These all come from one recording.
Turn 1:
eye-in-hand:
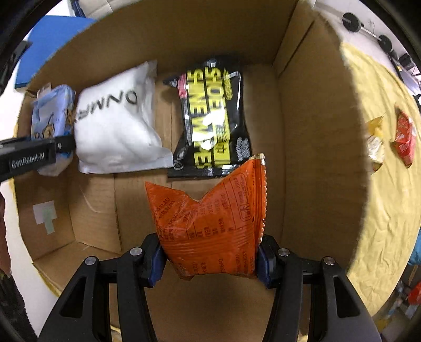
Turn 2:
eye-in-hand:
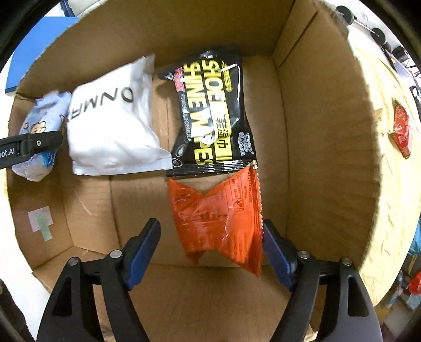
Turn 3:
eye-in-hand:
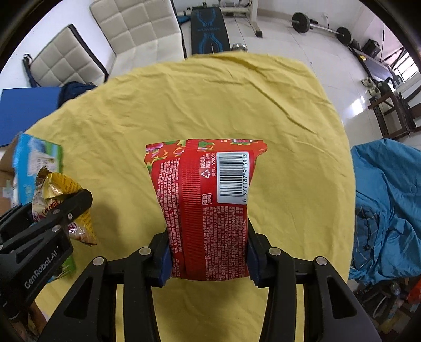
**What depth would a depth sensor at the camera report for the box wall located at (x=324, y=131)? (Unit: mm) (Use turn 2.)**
Approximately 86 mm.

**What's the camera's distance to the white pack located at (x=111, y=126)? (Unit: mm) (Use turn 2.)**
Approximately 106 mm.

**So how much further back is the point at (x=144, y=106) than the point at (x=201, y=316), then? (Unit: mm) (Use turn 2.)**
Approximately 30 mm.

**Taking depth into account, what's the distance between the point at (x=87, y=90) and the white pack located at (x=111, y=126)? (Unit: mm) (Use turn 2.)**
Approximately 58 mm.

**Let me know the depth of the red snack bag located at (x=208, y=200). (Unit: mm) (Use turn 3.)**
Approximately 82 mm.

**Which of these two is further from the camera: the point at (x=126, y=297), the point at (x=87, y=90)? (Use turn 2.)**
The point at (x=87, y=90).

